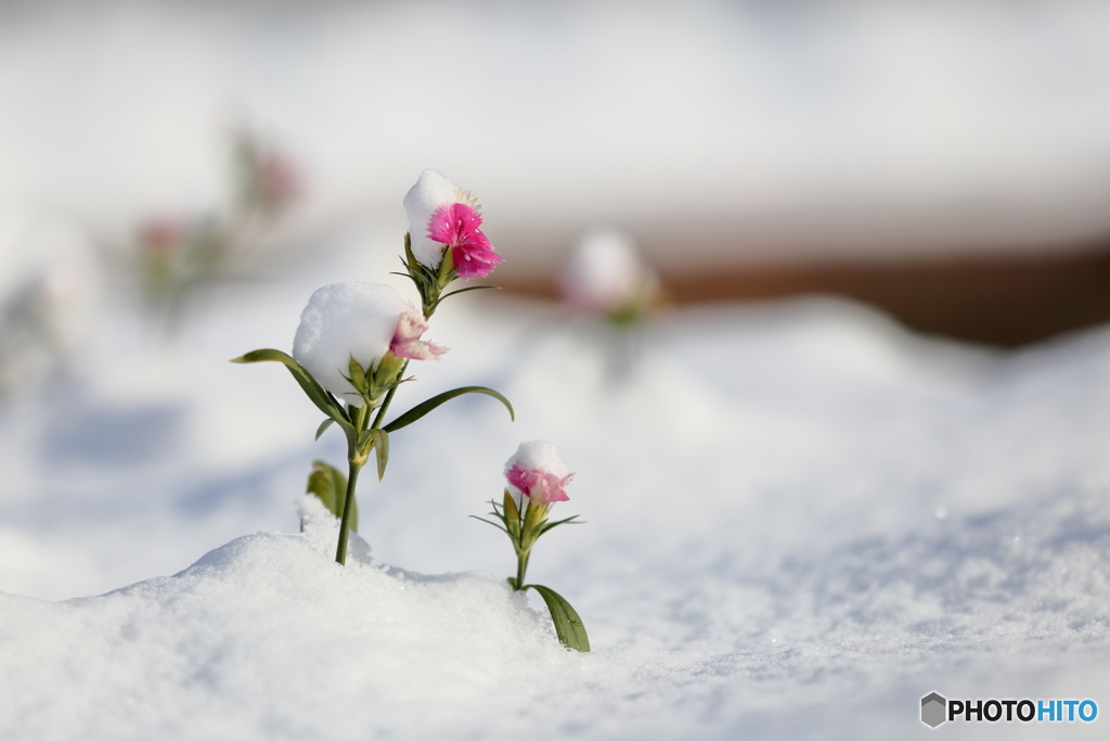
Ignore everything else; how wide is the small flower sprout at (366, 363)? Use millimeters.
Just about 90 mm.
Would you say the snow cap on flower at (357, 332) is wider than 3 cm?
yes
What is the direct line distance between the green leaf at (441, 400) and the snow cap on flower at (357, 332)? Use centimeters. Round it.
They're about 4 cm apart.
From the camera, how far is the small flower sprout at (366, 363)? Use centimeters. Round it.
It's 40 cm away.
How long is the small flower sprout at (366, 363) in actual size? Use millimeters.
Best guess, 132 mm.
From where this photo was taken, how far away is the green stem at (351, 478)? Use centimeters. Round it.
Somewhere near 42 cm.
